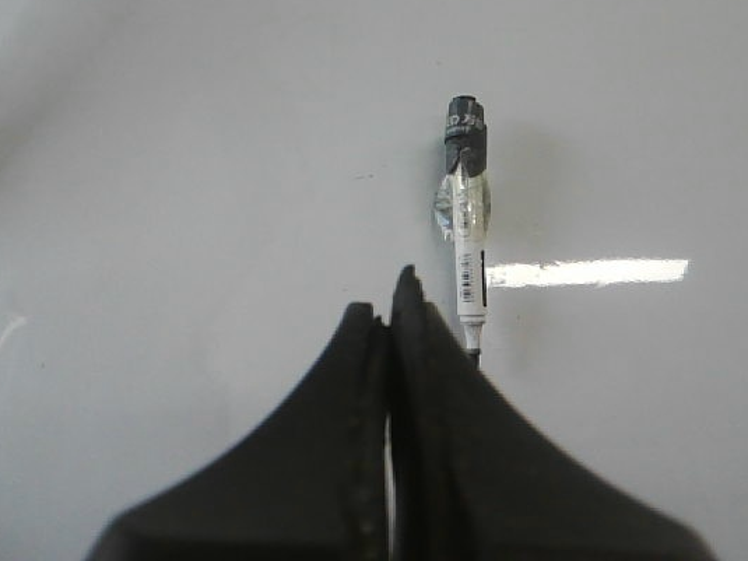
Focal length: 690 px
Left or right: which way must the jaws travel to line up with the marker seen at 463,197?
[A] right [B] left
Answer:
A
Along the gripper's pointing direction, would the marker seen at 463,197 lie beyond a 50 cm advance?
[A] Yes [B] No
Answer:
B
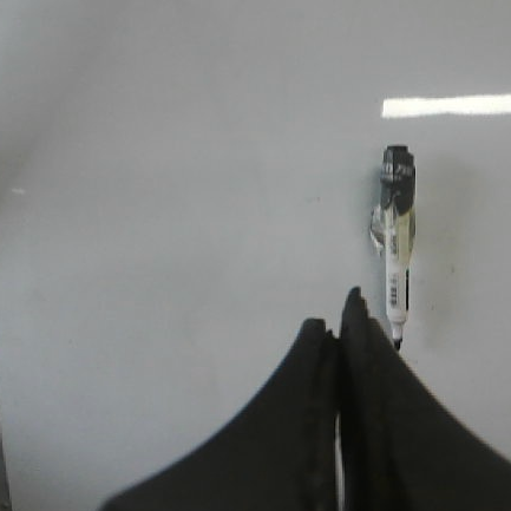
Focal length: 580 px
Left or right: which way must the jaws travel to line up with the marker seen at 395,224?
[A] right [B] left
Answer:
A
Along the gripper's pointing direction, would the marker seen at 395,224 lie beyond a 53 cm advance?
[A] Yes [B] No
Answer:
B
